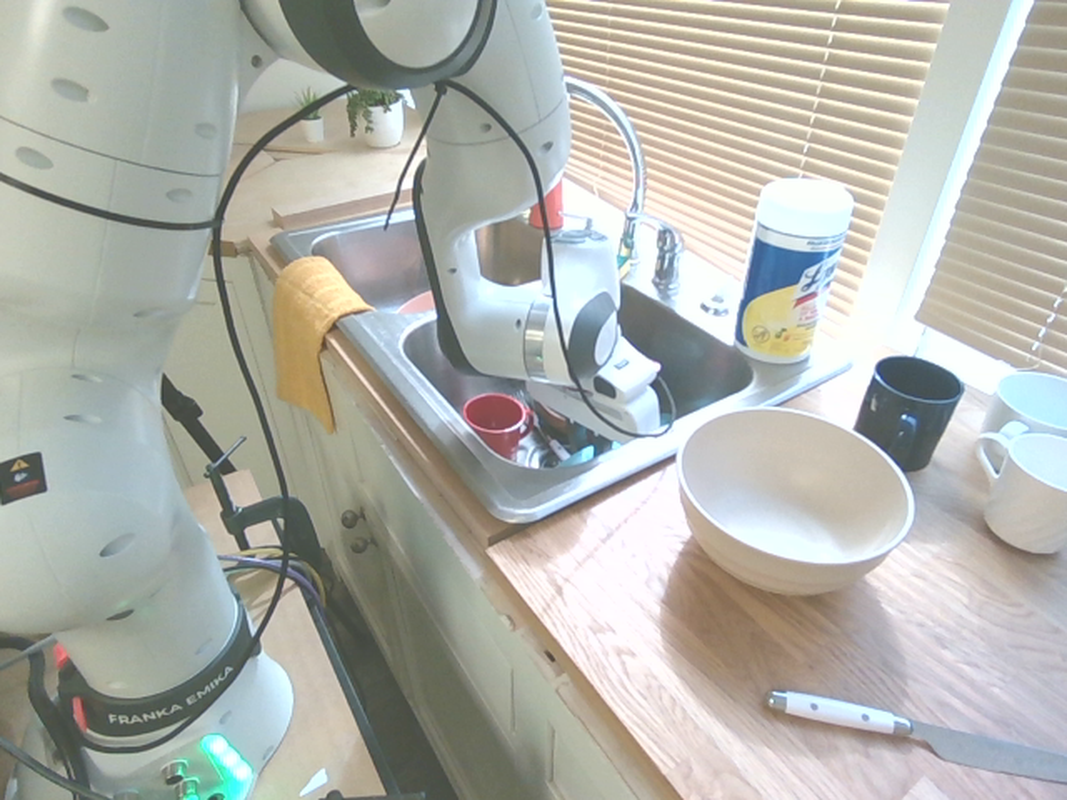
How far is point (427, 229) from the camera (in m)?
0.582
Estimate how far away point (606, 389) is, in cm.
73.8
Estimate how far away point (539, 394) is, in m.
0.871
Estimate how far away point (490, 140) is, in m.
0.461
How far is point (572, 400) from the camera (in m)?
0.823
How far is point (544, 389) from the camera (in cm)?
85.7
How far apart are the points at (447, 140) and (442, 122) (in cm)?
1.7
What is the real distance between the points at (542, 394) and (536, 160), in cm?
40.6
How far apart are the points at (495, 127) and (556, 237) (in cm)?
22.5
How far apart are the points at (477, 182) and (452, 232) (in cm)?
13.2
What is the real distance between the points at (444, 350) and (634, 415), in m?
0.225
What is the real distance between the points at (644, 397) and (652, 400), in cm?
1.3
